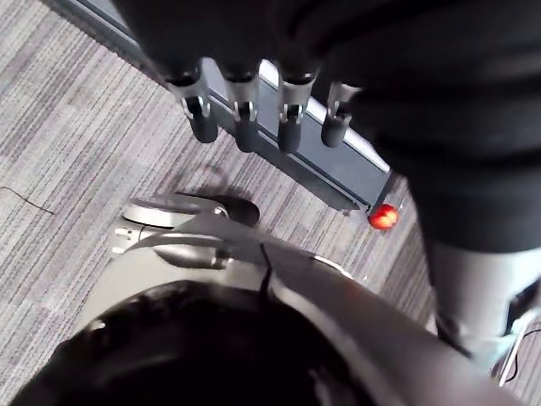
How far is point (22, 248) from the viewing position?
0.480m

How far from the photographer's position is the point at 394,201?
679 mm

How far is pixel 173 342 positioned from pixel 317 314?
51 mm

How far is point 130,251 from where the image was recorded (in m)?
0.165

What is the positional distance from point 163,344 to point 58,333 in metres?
0.539

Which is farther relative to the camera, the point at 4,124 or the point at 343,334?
the point at 4,124

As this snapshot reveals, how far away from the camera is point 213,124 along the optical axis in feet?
0.548

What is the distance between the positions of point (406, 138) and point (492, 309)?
0.164ft

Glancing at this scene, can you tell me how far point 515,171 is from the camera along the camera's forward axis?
0.171 ft

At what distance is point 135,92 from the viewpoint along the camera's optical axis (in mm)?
534

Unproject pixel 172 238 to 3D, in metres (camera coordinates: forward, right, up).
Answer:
(0.156, -0.053, -0.020)

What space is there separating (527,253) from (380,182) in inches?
18.04

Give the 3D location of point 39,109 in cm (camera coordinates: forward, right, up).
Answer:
(49.5, -38.6, 15.6)

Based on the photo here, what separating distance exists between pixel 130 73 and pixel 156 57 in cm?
51.3

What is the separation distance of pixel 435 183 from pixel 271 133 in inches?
15.62

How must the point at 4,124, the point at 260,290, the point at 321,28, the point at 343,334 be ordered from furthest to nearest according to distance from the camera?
the point at 4,124 > the point at 260,290 > the point at 343,334 > the point at 321,28

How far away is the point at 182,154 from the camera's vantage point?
55.1 centimetres

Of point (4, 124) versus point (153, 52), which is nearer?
point (153, 52)

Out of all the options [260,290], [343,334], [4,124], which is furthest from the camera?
[4,124]

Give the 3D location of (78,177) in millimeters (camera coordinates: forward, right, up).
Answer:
(505, -332, 43)

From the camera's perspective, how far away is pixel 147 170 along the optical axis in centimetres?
53.5

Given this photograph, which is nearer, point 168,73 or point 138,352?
point 138,352

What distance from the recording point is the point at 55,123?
0.500 metres
